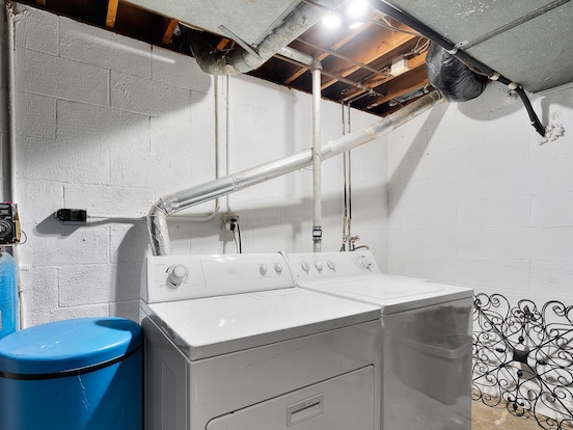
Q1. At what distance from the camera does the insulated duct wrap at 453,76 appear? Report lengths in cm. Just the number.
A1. 192.7

